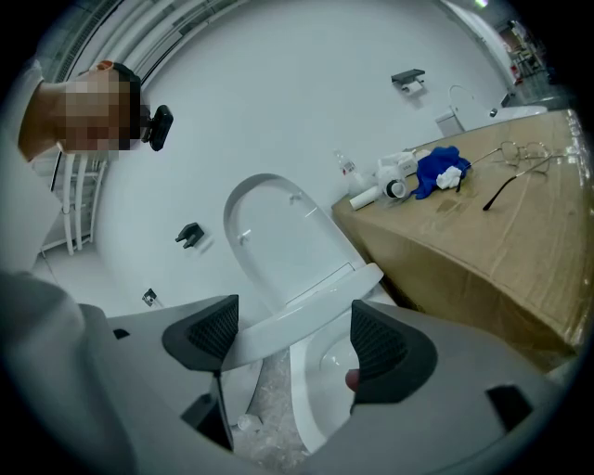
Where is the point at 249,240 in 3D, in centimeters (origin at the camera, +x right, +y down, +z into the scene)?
(-17.6, 2.7, 52.9)

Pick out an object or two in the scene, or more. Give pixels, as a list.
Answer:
- bowl (321,390)
- cardboard box (484,250)
- seat (305,315)

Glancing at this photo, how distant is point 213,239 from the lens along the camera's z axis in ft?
2.692

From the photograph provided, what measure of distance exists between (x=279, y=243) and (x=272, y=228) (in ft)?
0.203

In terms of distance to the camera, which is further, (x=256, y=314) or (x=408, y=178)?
(x=256, y=314)

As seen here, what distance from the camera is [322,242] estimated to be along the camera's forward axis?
0.497 meters

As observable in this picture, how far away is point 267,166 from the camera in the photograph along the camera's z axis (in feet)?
2.240

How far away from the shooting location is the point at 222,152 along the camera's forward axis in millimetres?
676

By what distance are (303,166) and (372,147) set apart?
1.271ft

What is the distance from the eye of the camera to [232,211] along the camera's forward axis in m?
0.524

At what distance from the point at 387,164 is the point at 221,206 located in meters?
0.837

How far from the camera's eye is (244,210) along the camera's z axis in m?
0.523

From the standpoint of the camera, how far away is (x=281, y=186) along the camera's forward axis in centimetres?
49.5

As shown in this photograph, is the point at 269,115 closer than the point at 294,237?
No

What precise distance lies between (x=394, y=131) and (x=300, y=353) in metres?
1.087

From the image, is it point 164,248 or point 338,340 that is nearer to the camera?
point 338,340

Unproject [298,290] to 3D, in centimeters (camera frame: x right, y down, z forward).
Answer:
(1.5, 22.3, 52.2)

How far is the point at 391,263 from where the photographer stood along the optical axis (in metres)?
0.278
